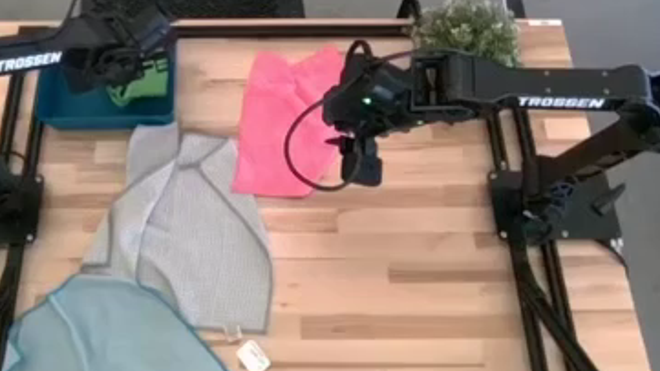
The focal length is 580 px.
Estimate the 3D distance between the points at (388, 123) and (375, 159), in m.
0.070
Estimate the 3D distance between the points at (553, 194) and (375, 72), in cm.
41.1
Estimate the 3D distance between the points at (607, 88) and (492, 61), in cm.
12.4
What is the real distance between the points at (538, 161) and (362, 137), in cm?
30.1
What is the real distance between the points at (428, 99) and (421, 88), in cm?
3.9
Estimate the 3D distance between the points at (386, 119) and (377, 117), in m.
0.012
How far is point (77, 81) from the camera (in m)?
0.980
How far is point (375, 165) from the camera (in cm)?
81.1
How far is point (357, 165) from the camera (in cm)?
79.4
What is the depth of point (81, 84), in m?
0.981
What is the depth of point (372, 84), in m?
0.686
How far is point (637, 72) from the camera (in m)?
0.646
